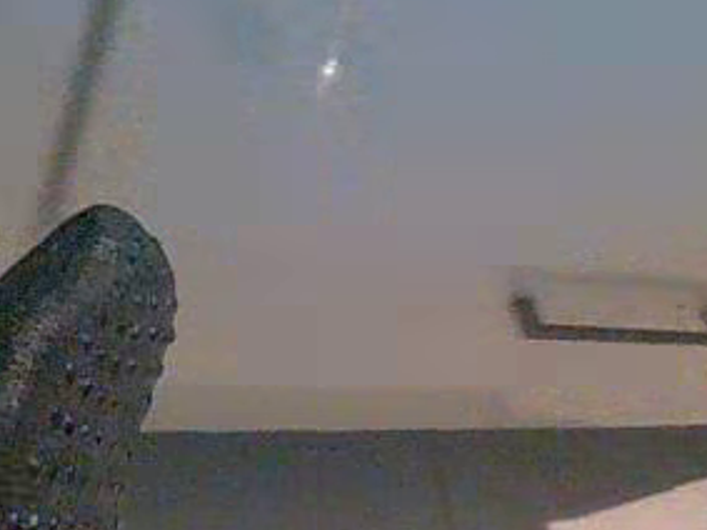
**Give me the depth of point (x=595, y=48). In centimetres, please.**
47.5 centimetres.

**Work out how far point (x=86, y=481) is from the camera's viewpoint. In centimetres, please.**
8.3 centimetres.

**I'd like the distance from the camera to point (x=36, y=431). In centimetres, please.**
7.4 centimetres.

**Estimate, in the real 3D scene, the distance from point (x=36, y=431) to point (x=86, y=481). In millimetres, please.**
10 millimetres.

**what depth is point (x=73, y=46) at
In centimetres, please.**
42.7 centimetres.

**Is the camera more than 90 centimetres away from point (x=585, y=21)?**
No.

